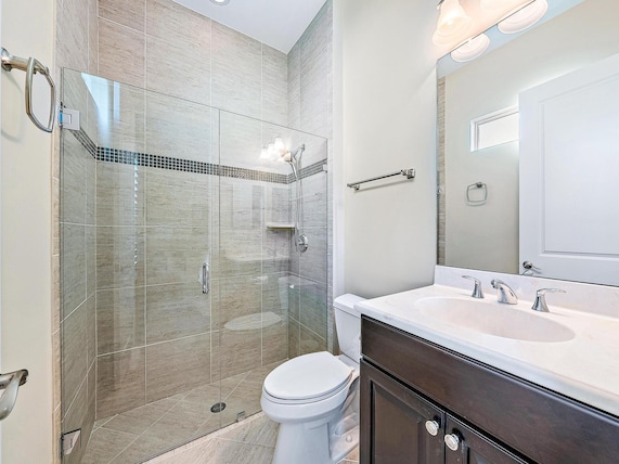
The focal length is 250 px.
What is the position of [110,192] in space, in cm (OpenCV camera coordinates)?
(-120, -24, 160)

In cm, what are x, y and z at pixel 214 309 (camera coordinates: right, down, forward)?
(-69, 57, 189)

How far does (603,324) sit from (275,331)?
6.20 feet

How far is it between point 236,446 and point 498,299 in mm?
1540

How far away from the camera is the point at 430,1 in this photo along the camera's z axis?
3.94 feet

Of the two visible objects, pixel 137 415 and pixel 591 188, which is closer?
pixel 591 188

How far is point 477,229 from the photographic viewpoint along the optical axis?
41.9 inches

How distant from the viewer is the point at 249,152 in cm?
197

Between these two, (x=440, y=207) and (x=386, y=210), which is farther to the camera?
(x=386, y=210)

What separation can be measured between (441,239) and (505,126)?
0.53 metres

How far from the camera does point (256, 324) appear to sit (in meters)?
2.04

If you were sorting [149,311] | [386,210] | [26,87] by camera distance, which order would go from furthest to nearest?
[149,311]
[386,210]
[26,87]

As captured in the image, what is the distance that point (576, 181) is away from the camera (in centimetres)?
80

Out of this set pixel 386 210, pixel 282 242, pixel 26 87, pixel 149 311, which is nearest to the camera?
pixel 26 87

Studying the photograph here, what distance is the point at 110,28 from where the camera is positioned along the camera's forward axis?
171 cm

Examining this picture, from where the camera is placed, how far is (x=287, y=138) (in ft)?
6.68

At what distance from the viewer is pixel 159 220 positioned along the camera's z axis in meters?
1.74

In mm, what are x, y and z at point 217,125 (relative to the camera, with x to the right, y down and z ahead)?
(-651, -767, 1846)

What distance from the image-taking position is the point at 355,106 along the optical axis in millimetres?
1710

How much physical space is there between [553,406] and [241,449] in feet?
4.99

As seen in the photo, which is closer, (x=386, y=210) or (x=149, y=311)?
(x=386, y=210)

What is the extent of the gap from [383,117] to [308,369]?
149 cm

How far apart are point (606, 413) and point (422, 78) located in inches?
54.9
